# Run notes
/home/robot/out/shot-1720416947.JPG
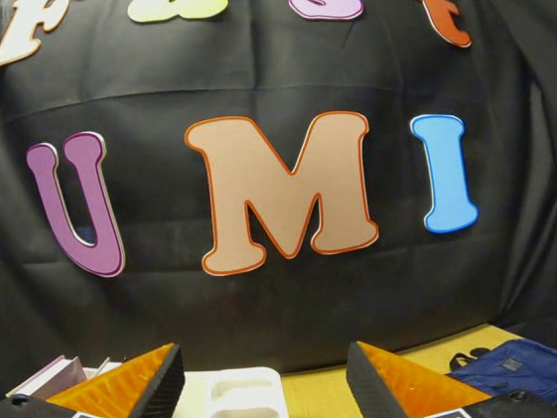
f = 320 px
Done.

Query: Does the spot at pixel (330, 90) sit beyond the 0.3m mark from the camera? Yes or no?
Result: yes
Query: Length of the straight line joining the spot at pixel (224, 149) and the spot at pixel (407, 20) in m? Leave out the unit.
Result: 0.646
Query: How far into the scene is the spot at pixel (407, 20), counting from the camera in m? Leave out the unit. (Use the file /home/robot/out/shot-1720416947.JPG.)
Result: 0.661
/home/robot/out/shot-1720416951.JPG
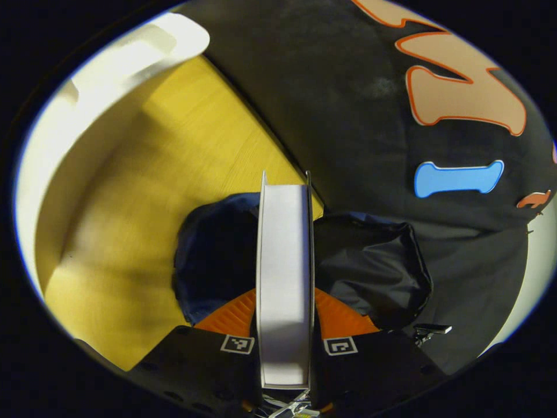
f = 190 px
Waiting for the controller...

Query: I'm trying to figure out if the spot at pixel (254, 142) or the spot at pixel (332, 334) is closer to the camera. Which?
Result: spot at pixel (332, 334)
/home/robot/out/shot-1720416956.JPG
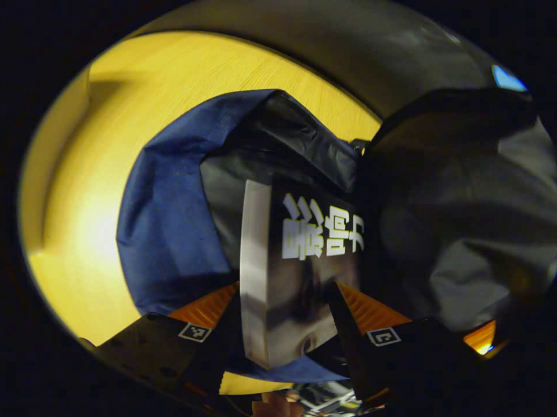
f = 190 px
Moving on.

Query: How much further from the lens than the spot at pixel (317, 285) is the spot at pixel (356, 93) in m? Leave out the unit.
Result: 0.182
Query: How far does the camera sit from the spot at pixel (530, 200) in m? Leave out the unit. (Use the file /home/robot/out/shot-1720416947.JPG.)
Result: 0.690
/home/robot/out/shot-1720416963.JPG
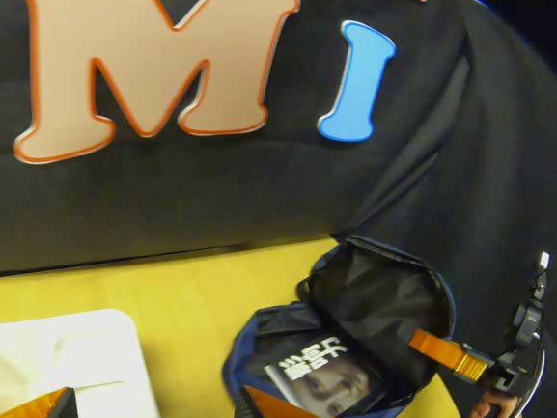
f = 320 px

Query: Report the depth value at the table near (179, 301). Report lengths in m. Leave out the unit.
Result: 0.545
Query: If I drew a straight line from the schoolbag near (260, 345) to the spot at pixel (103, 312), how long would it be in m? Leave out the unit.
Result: 0.289
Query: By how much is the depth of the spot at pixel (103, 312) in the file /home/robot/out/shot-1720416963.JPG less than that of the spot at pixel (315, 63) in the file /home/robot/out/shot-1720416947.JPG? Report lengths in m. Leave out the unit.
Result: 0.325
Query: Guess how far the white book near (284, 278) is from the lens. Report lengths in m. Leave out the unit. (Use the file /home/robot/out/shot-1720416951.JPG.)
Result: 0.104
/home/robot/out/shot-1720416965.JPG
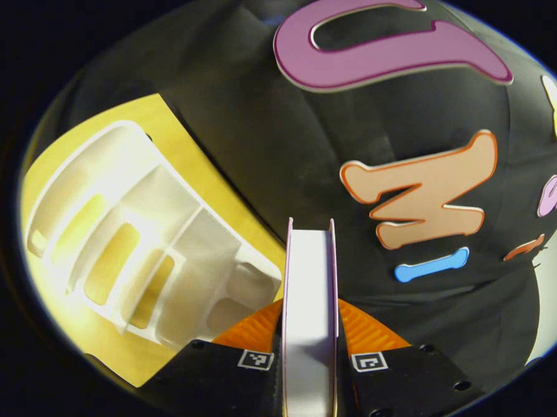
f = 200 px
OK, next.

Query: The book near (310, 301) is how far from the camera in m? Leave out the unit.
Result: 0.112
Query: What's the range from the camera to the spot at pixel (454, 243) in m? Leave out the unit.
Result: 0.389
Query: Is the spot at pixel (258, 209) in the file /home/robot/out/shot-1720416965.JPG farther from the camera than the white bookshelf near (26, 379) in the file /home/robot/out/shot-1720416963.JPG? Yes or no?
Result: yes
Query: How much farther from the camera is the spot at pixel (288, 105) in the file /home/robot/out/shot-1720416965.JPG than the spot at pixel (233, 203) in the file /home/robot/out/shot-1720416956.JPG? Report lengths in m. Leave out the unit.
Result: 0.145
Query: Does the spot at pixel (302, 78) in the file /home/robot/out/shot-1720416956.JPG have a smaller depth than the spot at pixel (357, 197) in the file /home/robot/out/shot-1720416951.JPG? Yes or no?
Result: yes
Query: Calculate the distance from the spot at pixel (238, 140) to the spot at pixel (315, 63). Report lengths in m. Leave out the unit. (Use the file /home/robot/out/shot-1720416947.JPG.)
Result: 0.265
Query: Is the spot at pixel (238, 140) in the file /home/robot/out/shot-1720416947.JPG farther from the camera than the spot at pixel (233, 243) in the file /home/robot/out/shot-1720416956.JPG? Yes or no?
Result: yes
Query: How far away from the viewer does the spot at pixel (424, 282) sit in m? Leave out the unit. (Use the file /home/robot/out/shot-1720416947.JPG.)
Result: 0.660
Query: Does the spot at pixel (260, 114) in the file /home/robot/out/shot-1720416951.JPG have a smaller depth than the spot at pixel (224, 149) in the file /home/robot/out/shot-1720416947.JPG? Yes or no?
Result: yes
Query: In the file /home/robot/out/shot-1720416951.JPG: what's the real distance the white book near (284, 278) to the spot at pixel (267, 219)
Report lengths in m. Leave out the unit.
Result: 0.045
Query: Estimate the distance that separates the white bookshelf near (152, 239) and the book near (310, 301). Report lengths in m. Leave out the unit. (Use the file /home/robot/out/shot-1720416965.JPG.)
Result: 0.324
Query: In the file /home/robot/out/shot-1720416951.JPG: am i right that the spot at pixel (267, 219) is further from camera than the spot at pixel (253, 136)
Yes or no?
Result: no
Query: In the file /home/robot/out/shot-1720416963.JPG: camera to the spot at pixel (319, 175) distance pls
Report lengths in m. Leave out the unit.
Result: 0.632
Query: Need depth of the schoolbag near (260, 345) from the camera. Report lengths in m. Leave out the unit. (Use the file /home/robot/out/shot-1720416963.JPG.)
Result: 0.477
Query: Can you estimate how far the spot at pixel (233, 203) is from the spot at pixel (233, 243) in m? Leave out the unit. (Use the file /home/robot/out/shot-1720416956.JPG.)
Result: 0.041
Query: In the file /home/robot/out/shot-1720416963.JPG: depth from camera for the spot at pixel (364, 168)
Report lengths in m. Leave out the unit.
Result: 0.689
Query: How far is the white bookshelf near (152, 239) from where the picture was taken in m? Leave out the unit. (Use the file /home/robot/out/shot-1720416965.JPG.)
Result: 0.312
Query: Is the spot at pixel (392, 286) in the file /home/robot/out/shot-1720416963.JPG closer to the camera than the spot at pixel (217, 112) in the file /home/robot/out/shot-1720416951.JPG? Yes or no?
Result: no
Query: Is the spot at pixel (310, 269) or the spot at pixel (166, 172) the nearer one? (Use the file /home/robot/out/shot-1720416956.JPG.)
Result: spot at pixel (310, 269)
